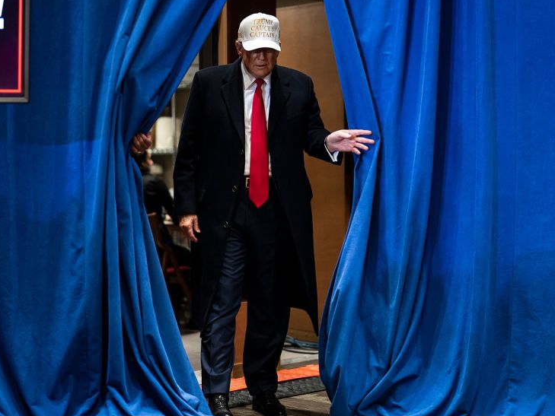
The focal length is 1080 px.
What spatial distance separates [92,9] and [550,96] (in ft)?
5.24

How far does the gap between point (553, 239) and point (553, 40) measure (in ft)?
2.25

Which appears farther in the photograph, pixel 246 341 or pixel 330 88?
pixel 330 88

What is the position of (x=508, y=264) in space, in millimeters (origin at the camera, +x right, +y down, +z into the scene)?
(811, 197, 3822)

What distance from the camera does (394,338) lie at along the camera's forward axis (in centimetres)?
397

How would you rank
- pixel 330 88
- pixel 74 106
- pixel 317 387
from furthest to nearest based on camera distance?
pixel 330 88
pixel 317 387
pixel 74 106

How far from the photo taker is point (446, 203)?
3971 millimetres

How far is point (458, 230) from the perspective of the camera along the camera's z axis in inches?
155

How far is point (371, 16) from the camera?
402 cm

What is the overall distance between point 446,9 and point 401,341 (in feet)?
4.03

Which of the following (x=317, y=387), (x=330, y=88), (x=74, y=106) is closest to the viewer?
(x=74, y=106)

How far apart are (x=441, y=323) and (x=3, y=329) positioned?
1538mm

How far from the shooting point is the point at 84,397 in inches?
144

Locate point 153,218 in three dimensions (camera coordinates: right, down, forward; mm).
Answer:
(-702, 60, 6132)

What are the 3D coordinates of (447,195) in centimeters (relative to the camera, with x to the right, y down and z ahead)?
(62, -5, 397)

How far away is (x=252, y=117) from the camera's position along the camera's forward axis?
4121mm

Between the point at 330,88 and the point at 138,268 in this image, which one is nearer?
the point at 138,268

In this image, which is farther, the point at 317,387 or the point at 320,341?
the point at 317,387

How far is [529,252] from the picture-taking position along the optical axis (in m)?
3.78

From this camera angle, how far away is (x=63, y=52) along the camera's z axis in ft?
11.9

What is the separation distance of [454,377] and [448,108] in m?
0.97

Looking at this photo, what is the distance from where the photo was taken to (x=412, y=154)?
397cm

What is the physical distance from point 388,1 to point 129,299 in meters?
1.45
